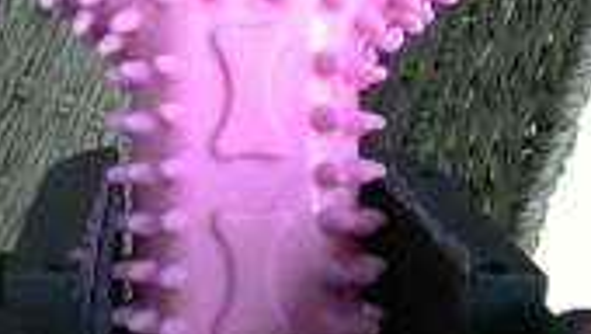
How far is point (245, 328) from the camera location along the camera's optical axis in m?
0.071

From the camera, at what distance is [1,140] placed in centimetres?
18.4

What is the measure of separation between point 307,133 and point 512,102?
4.14 inches

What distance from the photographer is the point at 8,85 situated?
185 millimetres

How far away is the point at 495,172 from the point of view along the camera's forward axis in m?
0.163

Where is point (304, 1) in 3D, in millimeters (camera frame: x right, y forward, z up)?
(1, 74, 16)

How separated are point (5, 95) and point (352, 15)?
134 mm

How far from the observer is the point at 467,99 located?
0.191 metres

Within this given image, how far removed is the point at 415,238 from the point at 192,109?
0.027 m

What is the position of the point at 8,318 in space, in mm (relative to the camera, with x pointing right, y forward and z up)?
(-26, 66, -14)

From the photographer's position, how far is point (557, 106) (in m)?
0.152

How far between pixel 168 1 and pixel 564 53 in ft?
0.349

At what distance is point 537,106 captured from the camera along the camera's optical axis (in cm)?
16.0

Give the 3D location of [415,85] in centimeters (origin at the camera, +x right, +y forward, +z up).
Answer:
(3.2, 21.7, 2.3)

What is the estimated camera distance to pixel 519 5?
0.610ft

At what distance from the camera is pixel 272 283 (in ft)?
0.237

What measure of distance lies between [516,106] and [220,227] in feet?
0.365
